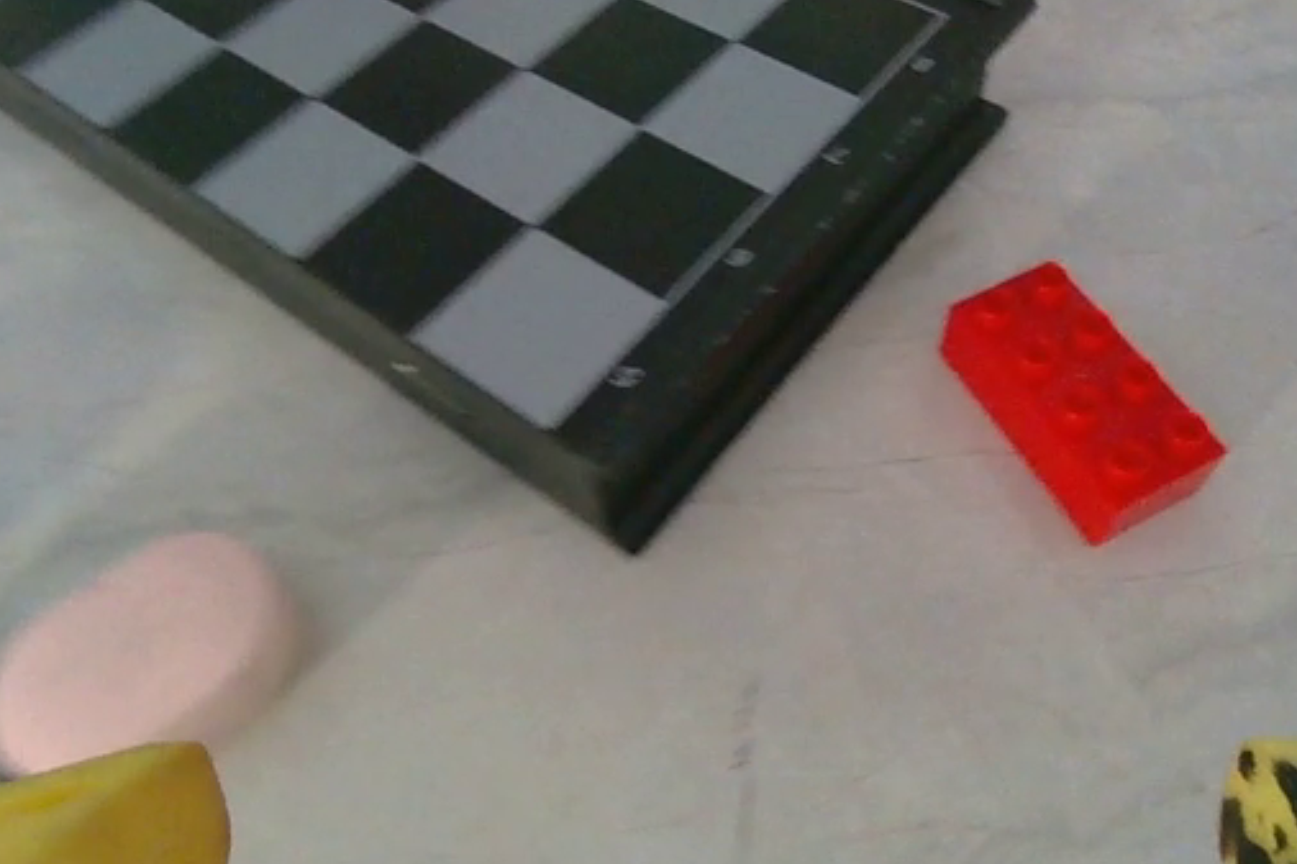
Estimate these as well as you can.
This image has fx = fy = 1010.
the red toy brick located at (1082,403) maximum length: 6.3 cm
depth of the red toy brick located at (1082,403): 22.6 cm
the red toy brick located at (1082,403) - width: 3.5 cm
